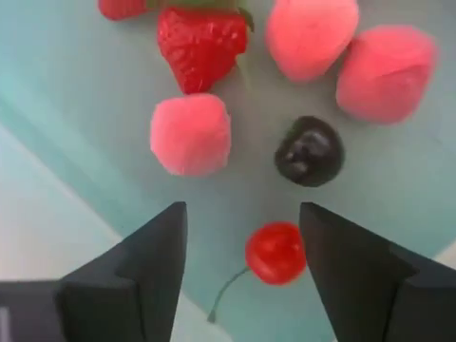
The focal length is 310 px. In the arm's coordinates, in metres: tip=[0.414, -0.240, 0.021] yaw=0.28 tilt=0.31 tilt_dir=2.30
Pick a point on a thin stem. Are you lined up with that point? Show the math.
Thin stem: pixel (243, 272)
Where the gripper would land: (248, 208)
Offset right in the picture ≈ -0.002 m
Offset up in the picture ≈ -0.031 m
Picture right, in the arm's axes = (cos(yaw), sin(yaw)) = (cos(0.28), sin(0.28)) = (0.961, 0.276)
Picture up, in the arm's axes = (-sin(yaw), cos(yaw)) = (-0.276, 0.961)
Move = offset right * picture right + offset up * picture up = -0.002 * (0.961, 0.276) + (-0.031) * (-0.276, 0.961) = (0.007, -0.030) m
Goal = tip + move = (0.414, -0.240) + (0.007, -0.030) = (0.421, -0.270) m
Distance to move = sqrt(0.007^2 + (-0.030)^2) = 0.031 m
Lined up (within 0.02 m)? 0.031 >= 0.02, so no
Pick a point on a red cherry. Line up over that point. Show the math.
Red cherry: pixel (275, 245)
Where the gripper would land: (248, 208)
Offset right in the picture ≈ 0.011 m
Offset up in the picture ≈ -0.013 m
Picture right, in the arm's axes = (cos(yaw), sin(yaw)) = (cos(0.28), sin(0.28)) = (0.961, 0.276)
Picture up, in the arm's axes = (-sin(yaw), cos(yaw)) = (-0.276, 0.961)
Move = offset right * picture right + offset up * picture up = 0.011 * (0.961, 0.276) + (-0.013) * (-0.276, 0.961) = (0.014, -0.009) m
Goal = tip + move = (0.414, -0.240) + (0.014, -0.009) = (0.428, -0.249) m
Distance to move = sqrt(0.014^2 + (-0.009)^2) = 0.017 m
Lined up to begin with (within 0.02 m)? 0.017 < 0.02, so yes
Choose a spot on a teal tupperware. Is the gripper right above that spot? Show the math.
Teal tupperware: pixel (64, 70)
Where the gripper would land: (248, 208)
Offset right in the picture ≈ -0.084 m
Offset up in the picture ≈ 0.062 m
Picture right, in the arm's axes = (cos(yaw), sin(yaw)) = (cos(0.28), sin(0.28)) = (0.961, 0.276)
Picture up, in the arm's axes = (-sin(yaw), cos(yaw)) = (-0.276, 0.961)
Move = offset right * picture right + offset up * picture up = -0.084 * (0.961, 0.276) + 0.062 * (-0.276, 0.961) = (-0.098, 0.036) m
Goal = tip + move = (0.414, -0.240) + (-0.098, 0.036) = (0.316, -0.204) m
Distance to move = sqrt((-0.098)^2 + 0.036^2) = 0.104 m
Lined up (within 0.02 m)? 0.104 >= 0.02, so no
